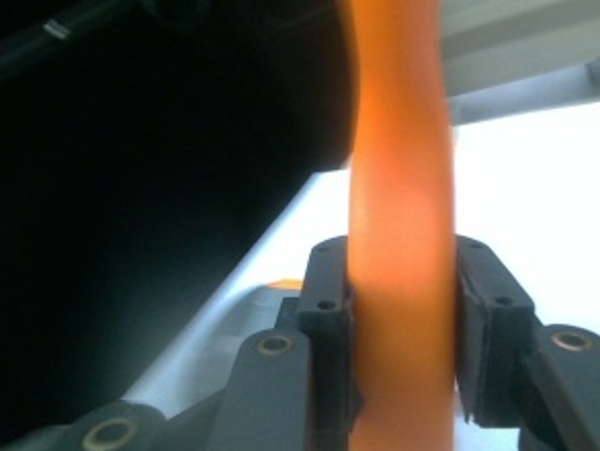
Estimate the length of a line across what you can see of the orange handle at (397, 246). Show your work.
Physical size ≈ 2.1 cm
Edge pixels: (349, 246), (453, 246)
Apparent size = 453 − 349 = 104 px
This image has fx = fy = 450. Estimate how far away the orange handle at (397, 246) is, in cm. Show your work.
Depth = focal length × physical size / apparent size = 450 × 2.1 / 104 = 9.1 cm
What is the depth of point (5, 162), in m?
0.800
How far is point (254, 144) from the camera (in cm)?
131.8
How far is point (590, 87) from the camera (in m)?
1.579
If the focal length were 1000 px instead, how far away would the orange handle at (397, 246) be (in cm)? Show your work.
Depth = focal length × physical size / apparent size = 1000 × 2.1 / 104 = 20.2 cm
